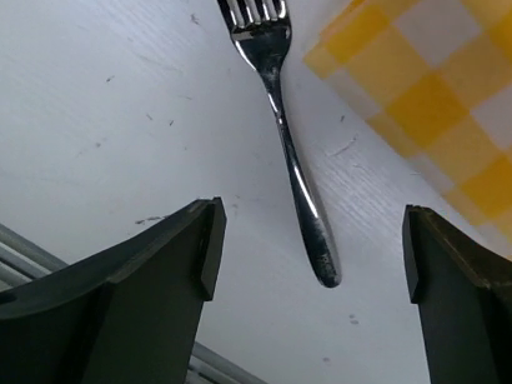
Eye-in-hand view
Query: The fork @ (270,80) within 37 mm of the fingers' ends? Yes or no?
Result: No
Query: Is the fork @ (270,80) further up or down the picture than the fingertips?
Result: Up
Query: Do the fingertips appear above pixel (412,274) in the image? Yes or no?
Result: Yes
